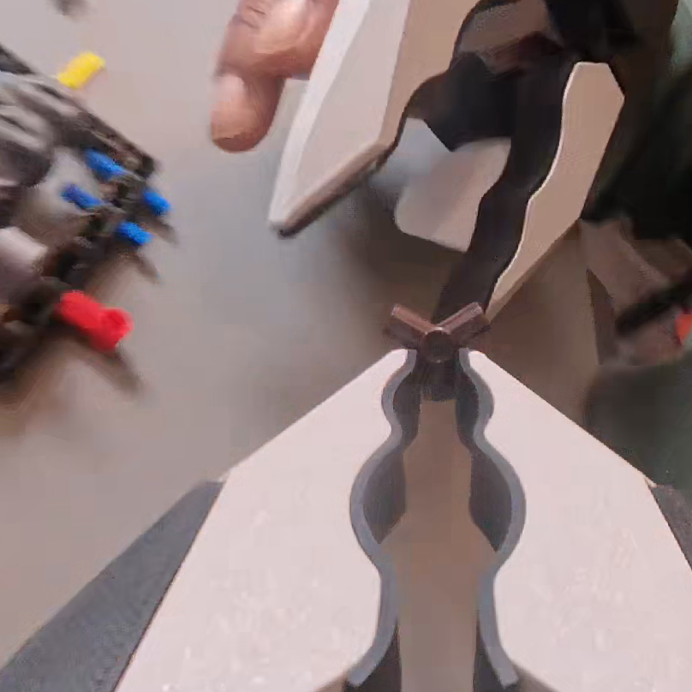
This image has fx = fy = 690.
Q: Any idea how far point column 569, row 101 is from point column 105, row 429 in m? No need to be exact.
A: 0.15 m
Q: Where along the depth axis is point column 105, row 429, counting from the camera in m? No need to be exact.
A: 0.18 m
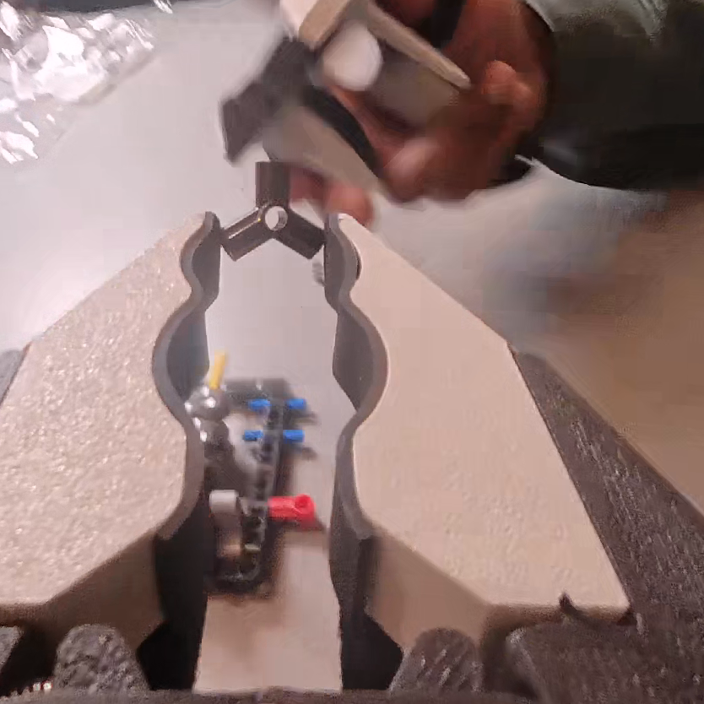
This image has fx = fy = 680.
Q: Any idea how far point column 331, row 474 is from point column 459, row 538 in m? No need to be exact.
A: 0.19 m
Q: Where along the depth axis is point column 459, row 538, counting from the camera in m? No need to be exact.
A: 0.07 m
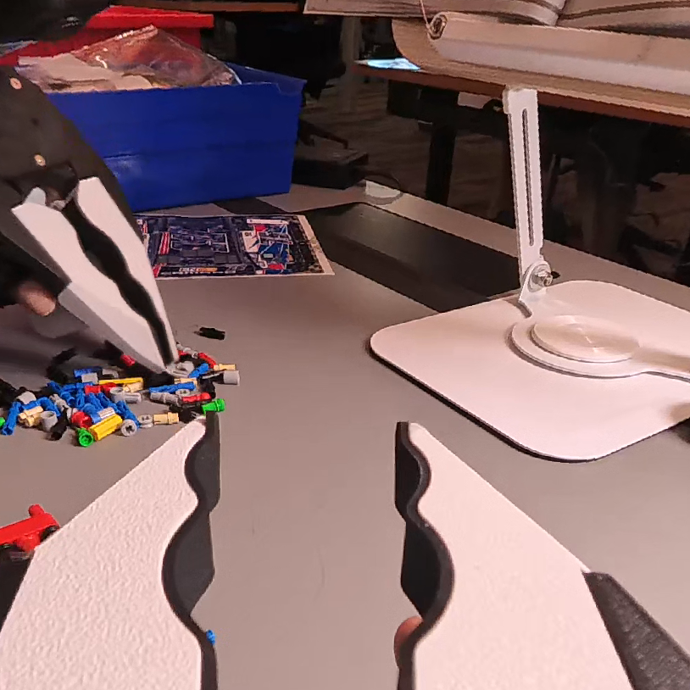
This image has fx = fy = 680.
Q: Any idea how far point column 575, row 52 is from point column 342, row 436 in m? No need to be exact.
A: 0.20 m
Q: Where along the depth axis is point column 575, row 52, counting from the camera in m? No need to be exact.
A: 0.33 m
